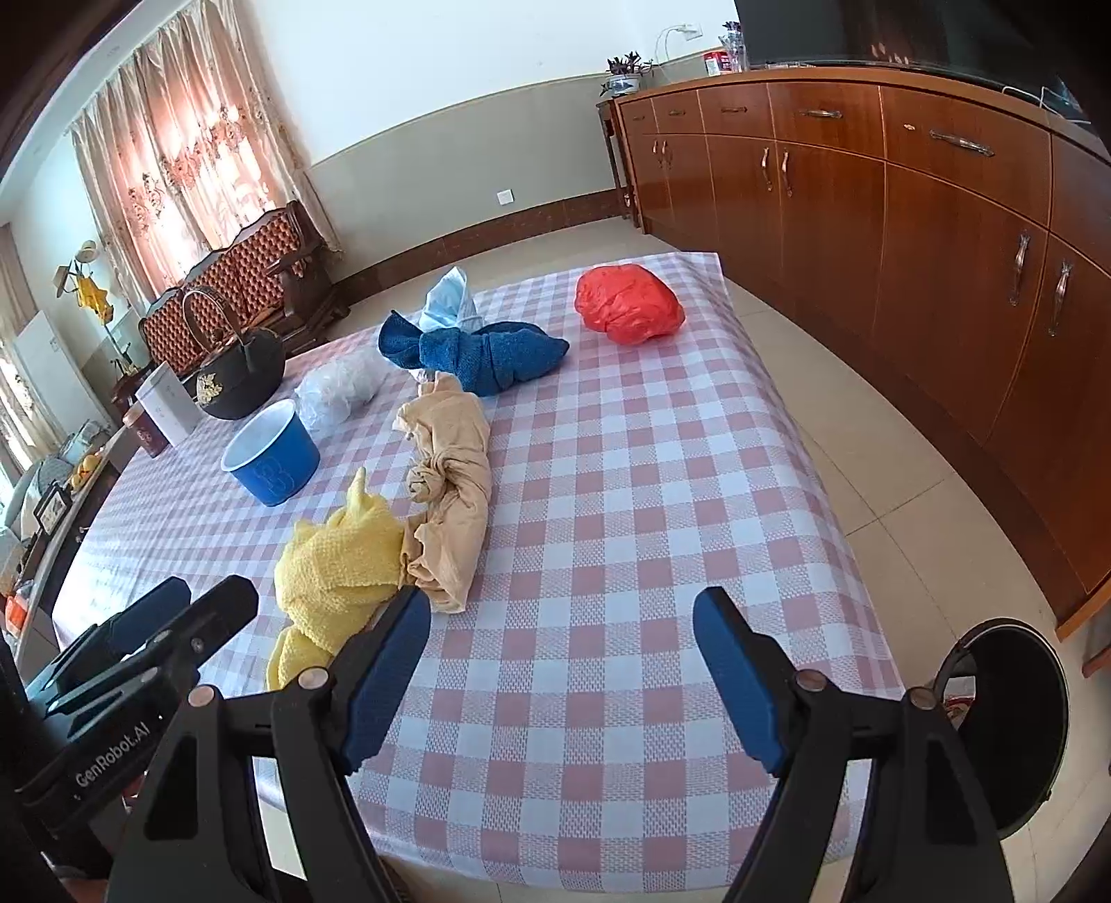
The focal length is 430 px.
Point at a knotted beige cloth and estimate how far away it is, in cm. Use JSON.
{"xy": [452, 487], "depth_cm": 21.5}
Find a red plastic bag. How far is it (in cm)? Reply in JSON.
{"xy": [629, 306], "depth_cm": 26.4}
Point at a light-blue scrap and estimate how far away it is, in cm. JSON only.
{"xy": [448, 299], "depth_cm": 31.3}
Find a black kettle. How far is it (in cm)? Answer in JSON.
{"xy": [240, 372], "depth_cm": 40.8}
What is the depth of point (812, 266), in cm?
87.7
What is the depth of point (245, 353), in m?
0.405
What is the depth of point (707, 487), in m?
0.202
